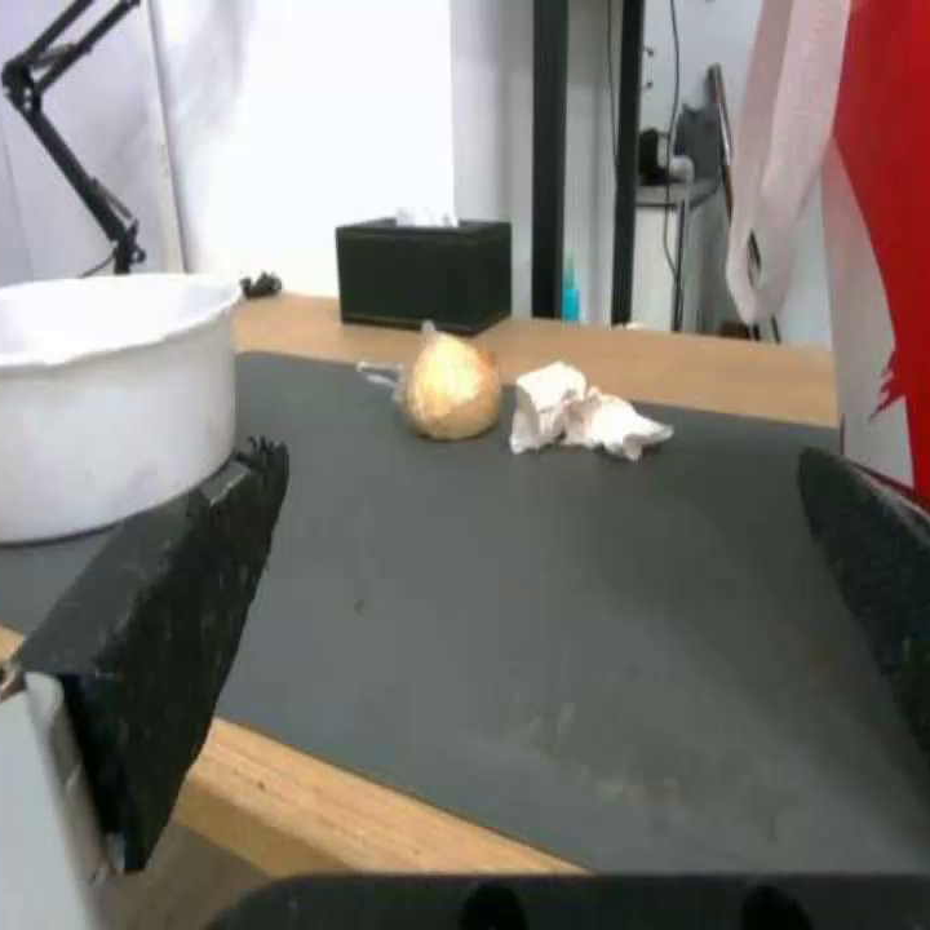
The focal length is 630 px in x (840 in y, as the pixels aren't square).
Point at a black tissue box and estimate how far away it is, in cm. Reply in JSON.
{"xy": [421, 271], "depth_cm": 78.0}
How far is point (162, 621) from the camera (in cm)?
8.2
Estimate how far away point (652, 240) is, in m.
1.891
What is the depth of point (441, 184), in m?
0.880
